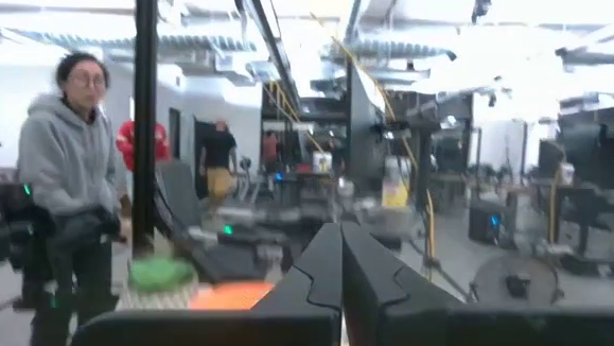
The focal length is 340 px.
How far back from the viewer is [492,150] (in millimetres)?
4954

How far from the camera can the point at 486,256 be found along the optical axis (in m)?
4.28

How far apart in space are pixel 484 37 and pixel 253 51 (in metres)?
3.21

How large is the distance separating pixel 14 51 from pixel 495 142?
6022mm

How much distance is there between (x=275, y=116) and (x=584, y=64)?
4.27 m

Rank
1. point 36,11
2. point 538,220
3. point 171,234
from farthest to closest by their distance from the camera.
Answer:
point 538,220 → point 36,11 → point 171,234

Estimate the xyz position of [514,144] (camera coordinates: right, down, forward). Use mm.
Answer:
(2941, -396, 4851)

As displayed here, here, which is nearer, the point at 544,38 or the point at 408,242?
the point at 408,242

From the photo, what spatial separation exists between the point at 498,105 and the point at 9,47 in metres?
6.07

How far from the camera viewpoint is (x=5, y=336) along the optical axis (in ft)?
6.68

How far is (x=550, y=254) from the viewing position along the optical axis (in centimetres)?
384.9

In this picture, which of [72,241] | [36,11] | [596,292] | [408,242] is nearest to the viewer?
[72,241]

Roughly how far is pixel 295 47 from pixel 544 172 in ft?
12.51

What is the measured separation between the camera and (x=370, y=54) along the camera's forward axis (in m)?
5.12

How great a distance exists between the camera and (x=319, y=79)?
4.92m

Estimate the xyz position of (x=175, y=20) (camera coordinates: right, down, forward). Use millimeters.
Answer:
(-1683, -1946, 4406)

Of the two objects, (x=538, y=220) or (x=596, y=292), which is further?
(x=538, y=220)

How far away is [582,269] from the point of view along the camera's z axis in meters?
3.71

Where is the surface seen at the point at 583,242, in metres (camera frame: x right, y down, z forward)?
(3.256, 0.818, 4.002)

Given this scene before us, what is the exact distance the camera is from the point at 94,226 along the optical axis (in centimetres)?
88.8

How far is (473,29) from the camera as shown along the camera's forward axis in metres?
4.74

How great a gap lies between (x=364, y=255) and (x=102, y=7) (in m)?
4.89

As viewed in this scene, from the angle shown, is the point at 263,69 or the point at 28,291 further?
the point at 263,69
